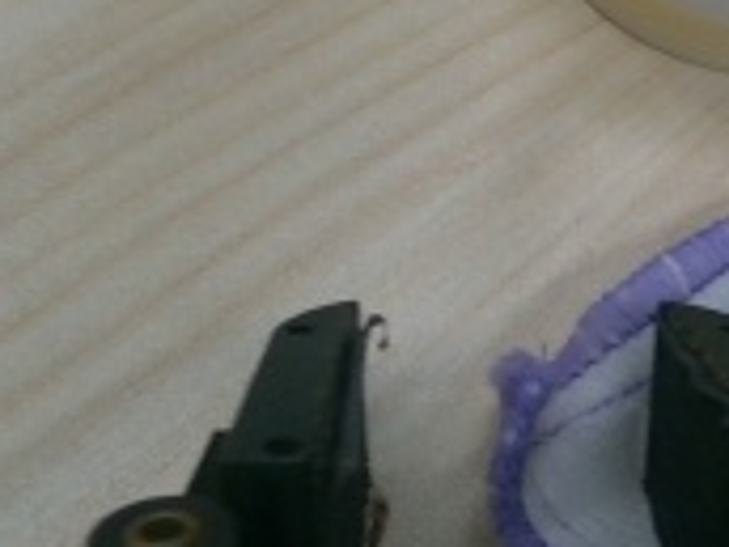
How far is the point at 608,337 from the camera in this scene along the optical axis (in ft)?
0.389

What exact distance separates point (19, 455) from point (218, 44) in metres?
0.063

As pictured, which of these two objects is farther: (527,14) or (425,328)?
(527,14)

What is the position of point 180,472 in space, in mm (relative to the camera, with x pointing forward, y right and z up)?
(111, -22, -24)

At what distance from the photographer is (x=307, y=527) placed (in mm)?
70

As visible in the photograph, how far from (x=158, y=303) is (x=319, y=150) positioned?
0.030m

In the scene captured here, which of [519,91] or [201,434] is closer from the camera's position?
[201,434]

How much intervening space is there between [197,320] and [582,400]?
0.164ft

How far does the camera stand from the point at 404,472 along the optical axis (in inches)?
4.37

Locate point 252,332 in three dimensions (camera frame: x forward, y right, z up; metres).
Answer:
(0.118, -0.014, -0.008)

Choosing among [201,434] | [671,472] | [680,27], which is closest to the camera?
[671,472]

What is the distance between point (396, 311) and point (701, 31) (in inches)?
2.42

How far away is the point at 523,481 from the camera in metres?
0.111

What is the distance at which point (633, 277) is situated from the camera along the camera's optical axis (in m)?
0.122

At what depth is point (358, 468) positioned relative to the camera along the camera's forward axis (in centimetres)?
8.5

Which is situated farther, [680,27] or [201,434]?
[680,27]

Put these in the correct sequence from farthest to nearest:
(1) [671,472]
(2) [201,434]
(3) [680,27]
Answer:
(3) [680,27], (2) [201,434], (1) [671,472]

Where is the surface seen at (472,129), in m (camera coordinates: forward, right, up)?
(0.131, 0.016, 0.020)

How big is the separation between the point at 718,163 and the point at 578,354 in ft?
0.123

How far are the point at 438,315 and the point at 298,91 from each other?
39 millimetres

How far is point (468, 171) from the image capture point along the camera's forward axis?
0.422ft

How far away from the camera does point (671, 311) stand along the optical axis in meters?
0.093

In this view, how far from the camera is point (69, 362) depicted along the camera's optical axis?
116 millimetres
